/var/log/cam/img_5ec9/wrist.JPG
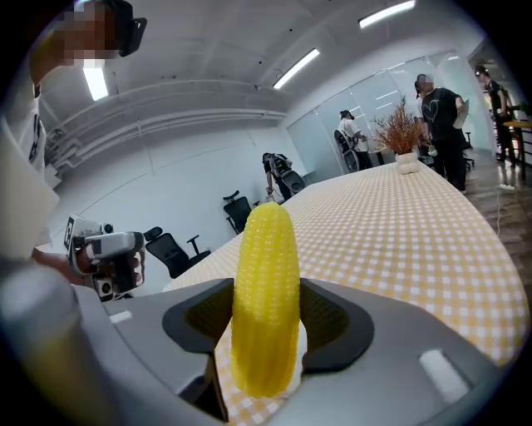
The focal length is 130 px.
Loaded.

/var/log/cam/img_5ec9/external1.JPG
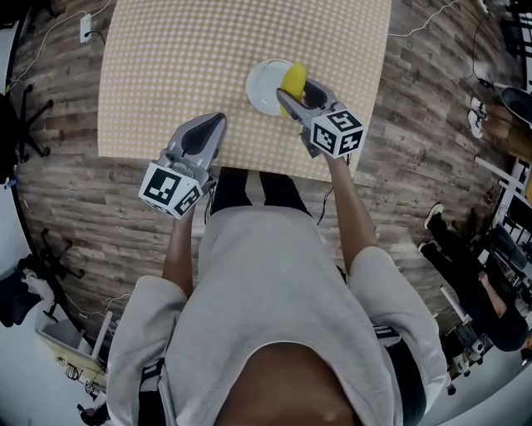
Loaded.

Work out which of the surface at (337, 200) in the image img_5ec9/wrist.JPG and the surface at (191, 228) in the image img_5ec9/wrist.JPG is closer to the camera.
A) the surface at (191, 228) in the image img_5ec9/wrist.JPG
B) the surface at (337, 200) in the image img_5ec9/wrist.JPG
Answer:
B
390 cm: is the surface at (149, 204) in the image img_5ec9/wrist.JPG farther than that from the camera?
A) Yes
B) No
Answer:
B
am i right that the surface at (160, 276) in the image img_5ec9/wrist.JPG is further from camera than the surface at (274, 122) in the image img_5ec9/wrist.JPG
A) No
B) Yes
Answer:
A
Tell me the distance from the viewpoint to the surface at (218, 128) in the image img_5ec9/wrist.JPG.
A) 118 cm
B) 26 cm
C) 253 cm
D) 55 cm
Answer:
C
